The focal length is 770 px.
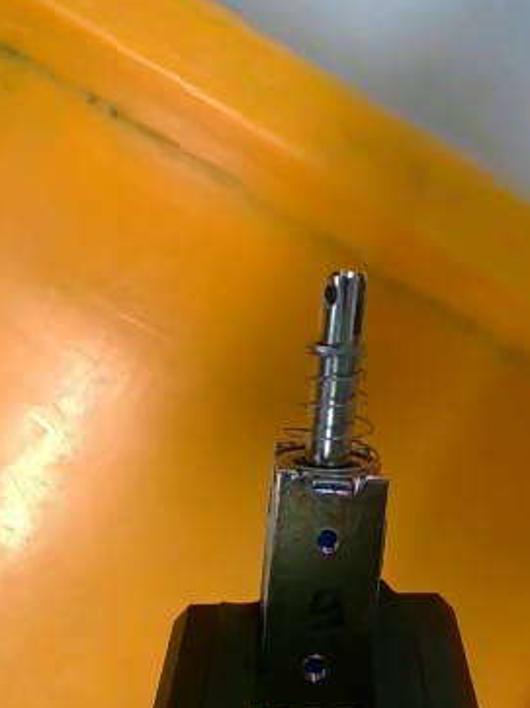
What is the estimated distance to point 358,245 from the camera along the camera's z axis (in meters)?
0.187

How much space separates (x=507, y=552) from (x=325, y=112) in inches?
5.37

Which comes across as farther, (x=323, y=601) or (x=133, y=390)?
(x=133, y=390)

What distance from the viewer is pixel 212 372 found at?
200 mm

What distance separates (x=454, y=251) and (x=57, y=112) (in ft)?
0.364

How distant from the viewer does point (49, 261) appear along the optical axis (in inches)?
7.66

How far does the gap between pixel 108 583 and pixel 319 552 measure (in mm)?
120

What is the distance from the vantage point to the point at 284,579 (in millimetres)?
101

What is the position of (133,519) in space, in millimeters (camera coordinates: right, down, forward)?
(-33, 41, 204)

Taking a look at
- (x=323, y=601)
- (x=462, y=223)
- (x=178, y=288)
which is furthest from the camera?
(x=178, y=288)

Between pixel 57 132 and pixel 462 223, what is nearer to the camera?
pixel 462 223

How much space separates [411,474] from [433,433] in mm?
12

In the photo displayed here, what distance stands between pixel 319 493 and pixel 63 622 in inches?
5.18

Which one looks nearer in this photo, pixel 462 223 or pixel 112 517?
pixel 462 223

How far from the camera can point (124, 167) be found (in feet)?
0.629

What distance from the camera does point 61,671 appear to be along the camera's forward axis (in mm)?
209

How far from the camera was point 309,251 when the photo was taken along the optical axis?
0.196 meters

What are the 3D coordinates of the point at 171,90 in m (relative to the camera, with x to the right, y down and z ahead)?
(-0.017, -0.047, 0.133)

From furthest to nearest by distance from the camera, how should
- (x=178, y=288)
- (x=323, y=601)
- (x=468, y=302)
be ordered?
(x=178, y=288) → (x=468, y=302) → (x=323, y=601)

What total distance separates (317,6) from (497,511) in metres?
0.141

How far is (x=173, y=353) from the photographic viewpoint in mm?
199

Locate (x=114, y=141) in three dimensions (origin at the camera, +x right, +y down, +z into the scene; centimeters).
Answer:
(-3.8, -5.3, 19.1)

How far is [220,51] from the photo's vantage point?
125mm
